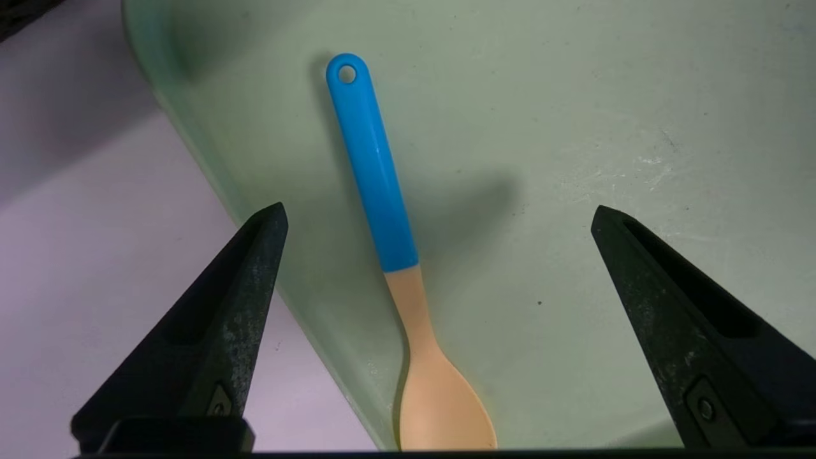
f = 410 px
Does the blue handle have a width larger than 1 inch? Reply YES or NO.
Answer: NO
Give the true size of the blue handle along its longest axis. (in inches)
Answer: Around 3.0 inches long.
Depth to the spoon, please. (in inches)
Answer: Roughly 6.9 inches from the viewpoint.
